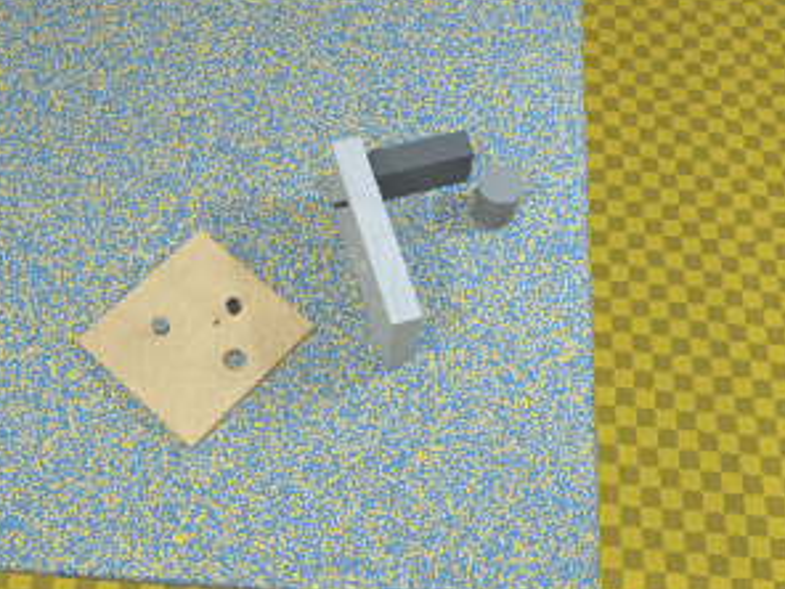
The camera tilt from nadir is 26 degrees.
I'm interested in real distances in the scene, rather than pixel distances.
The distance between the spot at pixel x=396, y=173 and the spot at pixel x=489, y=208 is 7.5 centimeters.
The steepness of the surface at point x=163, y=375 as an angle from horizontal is 0 degrees.
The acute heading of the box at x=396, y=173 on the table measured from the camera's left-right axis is 17 degrees.
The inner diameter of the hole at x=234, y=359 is 1.7 centimeters.
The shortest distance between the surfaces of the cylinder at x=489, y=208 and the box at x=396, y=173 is 1.5 centimeters.
